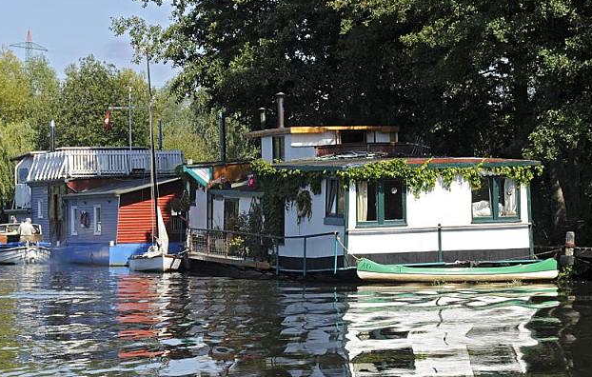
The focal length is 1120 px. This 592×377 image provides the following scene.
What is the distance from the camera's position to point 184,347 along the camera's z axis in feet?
66.9

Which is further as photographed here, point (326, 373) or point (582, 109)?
point (582, 109)

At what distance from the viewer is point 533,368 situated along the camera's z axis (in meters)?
17.3

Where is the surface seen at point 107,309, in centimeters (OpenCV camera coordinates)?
(-462, 297, 2735)

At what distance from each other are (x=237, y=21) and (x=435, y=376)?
108ft

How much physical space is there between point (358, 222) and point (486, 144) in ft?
49.4

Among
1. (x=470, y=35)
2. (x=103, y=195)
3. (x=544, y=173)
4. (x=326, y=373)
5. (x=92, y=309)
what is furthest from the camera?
(x=103, y=195)

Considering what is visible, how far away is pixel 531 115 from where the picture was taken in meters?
38.0

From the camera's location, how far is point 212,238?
38.7 metres

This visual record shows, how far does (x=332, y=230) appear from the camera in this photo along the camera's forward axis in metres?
31.2

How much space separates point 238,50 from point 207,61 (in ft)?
5.00

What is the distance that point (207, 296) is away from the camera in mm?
30161

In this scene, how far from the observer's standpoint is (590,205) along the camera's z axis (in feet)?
117

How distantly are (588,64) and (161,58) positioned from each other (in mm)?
24057

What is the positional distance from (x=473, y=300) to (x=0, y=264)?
1148 inches

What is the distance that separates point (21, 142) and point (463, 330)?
54978 mm

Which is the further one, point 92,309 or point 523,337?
point 92,309

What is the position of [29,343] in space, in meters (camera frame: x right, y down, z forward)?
(-5.12, 2.98, 21.52)

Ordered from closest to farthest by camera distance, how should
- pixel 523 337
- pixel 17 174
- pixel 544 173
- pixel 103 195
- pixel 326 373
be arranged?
pixel 326 373 < pixel 523 337 < pixel 544 173 < pixel 103 195 < pixel 17 174

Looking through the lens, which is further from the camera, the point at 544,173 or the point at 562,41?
the point at 544,173

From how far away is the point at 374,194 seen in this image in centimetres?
3067

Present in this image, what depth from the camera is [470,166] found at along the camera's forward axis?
30969 millimetres

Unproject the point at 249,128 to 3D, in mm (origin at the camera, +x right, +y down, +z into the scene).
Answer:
(-2182, -2857, 52778)
